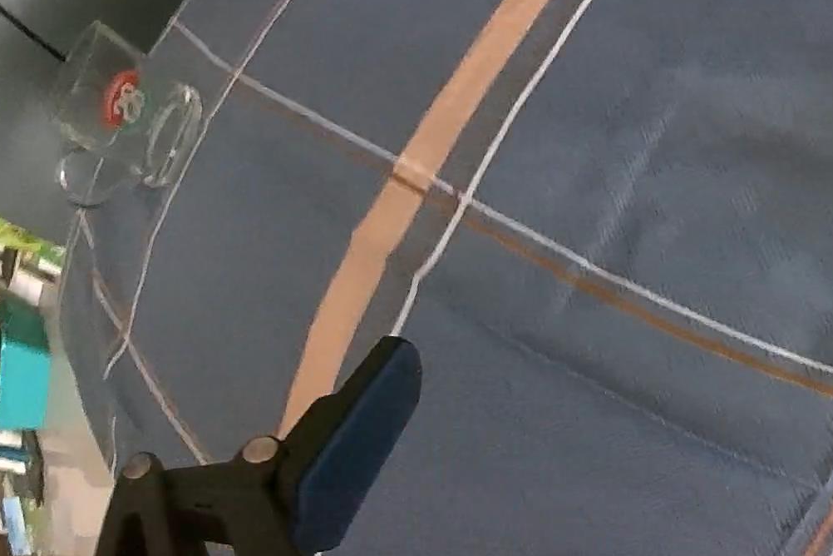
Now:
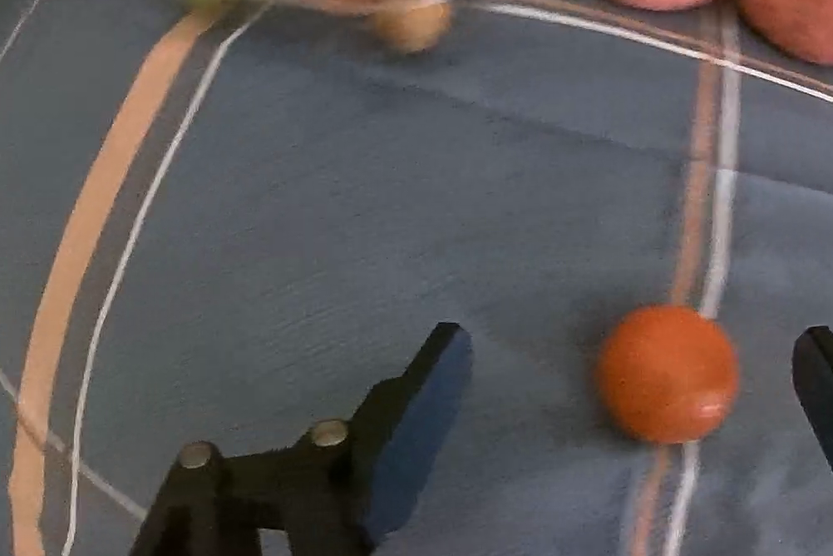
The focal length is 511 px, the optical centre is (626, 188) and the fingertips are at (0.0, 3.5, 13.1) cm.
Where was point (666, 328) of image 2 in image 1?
out of view
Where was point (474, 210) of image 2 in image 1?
out of view
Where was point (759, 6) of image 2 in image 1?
out of view
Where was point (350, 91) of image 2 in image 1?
out of view
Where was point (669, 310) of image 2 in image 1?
out of view
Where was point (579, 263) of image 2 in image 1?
out of view
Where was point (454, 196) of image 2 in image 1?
[824, 40]
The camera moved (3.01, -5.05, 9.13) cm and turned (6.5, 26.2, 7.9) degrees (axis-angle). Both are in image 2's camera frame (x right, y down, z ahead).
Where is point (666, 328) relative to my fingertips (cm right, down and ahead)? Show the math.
In image 1: out of view, so can't triangulate
Estimated depth: about 12.3 cm
Right of the camera = (x - centre x) * depth / focal length = (666 - 626) * 12.3 / 511 = 1.0 cm
Down from the camera = (y - centre y) * depth / focal length = (328 - 188) * 12.3 / 511 = 3.4 cm
From the fingertips = (right, down, depth) - fingertips = (1.0, 3.4, 12.3) - (0.0, 3.5, 13.1) = (1.0, -0.1, -0.8) cm
Between the fingers? yes
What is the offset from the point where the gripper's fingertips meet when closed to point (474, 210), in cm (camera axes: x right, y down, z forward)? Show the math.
In image 1: out of view, so can't triangulate
Estimated depth: about 15.1 cm
Right of the camera = (x - centre x) * depth / focal length = (474 - 626) * 15.1 / 511 = -4.5 cm
Down from the camera = (y - centre y) * depth / focal length = (210 - 188) * 15.1 / 511 = 0.7 cm
From the fingertips = (right, down, depth) - fingertips = (-4.5, 0.7, 15.1) - (0.0, 3.5, 13.1) = (-4.5, -2.8, 2.0) cm
Between the fingers? no
